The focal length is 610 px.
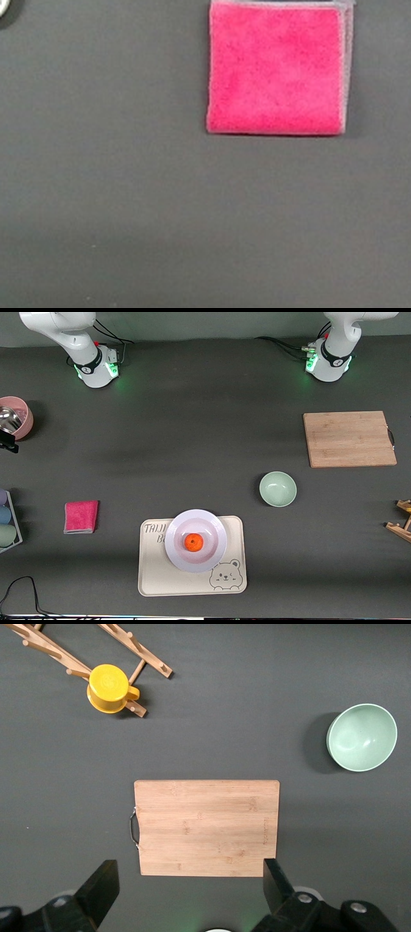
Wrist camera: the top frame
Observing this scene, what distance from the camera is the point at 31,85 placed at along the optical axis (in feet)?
1.891

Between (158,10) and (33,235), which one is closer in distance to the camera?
(158,10)

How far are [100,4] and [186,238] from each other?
222mm

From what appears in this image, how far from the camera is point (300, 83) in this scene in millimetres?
517

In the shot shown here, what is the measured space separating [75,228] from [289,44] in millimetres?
262

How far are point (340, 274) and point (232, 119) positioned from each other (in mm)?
175

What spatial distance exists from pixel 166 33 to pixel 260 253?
21.5 centimetres

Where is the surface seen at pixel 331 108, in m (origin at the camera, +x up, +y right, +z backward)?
(0.039, 0.109, -0.515)

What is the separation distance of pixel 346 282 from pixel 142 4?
0.310m

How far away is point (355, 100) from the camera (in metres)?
0.530

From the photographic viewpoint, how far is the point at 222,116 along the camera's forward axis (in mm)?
533

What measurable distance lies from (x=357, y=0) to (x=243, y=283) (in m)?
0.275

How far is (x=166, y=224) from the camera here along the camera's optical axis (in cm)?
57.1

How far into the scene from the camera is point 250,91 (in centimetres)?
52.4

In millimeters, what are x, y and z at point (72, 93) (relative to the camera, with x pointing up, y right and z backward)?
(54, -117, -571)

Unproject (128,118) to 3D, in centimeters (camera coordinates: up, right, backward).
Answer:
(3.1, -6.7, -56.5)

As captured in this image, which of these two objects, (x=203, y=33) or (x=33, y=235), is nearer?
(x=203, y=33)

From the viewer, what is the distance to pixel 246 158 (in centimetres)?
55.2

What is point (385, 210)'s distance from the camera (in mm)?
536

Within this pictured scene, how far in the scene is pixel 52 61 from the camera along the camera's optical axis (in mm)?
571
